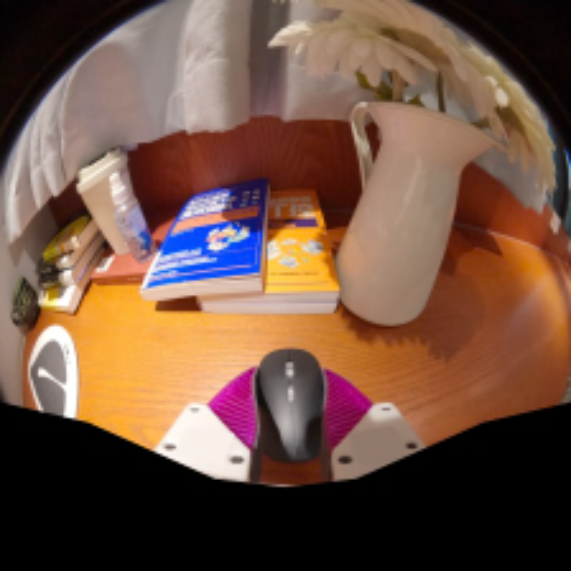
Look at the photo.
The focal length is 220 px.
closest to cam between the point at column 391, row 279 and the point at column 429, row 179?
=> The point at column 429, row 179.
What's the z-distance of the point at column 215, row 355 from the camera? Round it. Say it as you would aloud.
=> Eight inches.
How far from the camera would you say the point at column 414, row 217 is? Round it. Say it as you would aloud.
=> Six inches.
